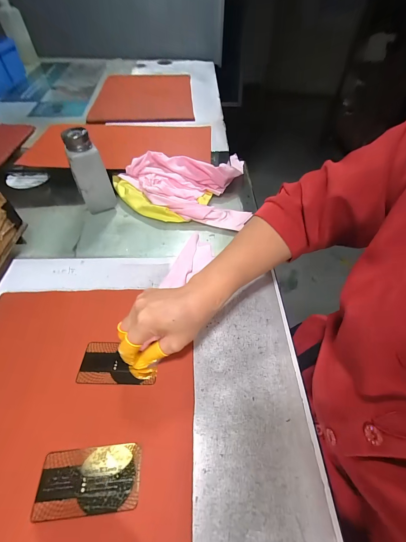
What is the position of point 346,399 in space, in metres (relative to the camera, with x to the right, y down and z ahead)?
(0.112, 0.100, 0.184)

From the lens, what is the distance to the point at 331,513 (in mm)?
199

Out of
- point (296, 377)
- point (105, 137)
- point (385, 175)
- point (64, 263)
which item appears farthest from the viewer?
point (105, 137)

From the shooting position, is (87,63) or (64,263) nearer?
(64,263)

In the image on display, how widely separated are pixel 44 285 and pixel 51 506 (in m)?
0.27

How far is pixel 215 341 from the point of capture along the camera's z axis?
310mm

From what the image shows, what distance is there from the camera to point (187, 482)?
0.706 feet

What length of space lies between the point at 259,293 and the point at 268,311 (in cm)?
3.1

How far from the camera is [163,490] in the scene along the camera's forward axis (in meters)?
0.21

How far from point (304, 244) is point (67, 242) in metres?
0.39

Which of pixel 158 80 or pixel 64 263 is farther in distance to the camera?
pixel 158 80

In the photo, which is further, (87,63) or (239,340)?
(87,63)

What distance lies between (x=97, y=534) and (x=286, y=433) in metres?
0.18

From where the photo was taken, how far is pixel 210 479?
21.8 centimetres

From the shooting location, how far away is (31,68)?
3.845ft

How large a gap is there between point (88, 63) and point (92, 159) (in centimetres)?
95.4

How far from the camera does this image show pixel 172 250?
42.6 cm

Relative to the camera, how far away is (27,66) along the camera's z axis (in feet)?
3.85

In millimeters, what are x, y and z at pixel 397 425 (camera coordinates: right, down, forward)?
(121, 96, 145)

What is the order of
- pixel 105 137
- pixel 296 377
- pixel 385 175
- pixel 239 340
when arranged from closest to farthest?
pixel 385 175 → pixel 296 377 → pixel 239 340 → pixel 105 137

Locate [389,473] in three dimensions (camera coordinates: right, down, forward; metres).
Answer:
(0.114, 0.124, 0.141)

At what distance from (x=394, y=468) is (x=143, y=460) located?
19.8 cm

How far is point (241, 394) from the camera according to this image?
0.877ft
